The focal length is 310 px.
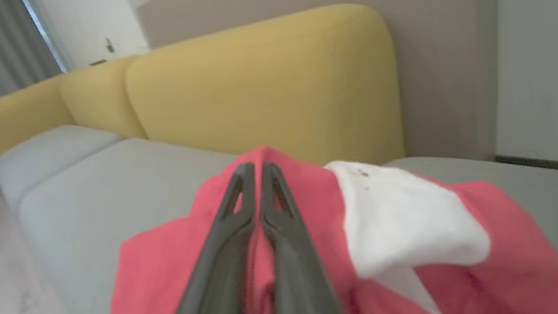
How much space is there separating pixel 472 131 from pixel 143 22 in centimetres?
156.4

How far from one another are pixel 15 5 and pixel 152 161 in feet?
9.116

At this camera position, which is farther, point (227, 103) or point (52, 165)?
point (52, 165)

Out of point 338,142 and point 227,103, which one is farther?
point 227,103

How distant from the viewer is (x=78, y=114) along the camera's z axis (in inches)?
81.36

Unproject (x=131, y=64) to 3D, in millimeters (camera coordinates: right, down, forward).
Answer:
(-665, -416, 1349)

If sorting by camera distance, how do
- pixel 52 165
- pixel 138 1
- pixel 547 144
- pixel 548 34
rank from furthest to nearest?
1. pixel 138 1
2. pixel 52 165
3. pixel 547 144
4. pixel 548 34

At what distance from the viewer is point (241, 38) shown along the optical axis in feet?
2.829

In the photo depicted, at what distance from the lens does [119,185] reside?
0.945 m

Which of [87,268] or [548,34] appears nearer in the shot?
[87,268]

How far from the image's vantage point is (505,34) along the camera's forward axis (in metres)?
0.836

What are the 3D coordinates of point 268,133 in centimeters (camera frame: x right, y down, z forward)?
(-3.1, -6.6, 87.2)

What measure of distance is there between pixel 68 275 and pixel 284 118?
2.056ft

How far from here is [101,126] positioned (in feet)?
5.991

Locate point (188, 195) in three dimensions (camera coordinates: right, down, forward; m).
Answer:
(-0.234, 0.099, 0.796)

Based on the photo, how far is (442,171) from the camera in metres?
0.630

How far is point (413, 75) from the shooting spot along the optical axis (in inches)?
33.90

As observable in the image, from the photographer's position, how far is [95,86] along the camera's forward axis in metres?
1.581

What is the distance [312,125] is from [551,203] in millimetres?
454

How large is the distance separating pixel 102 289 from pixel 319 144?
56.5cm

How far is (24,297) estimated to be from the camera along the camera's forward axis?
1.143 metres

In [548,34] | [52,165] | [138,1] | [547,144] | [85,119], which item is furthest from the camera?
[85,119]

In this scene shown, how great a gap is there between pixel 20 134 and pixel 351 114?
237.4cm
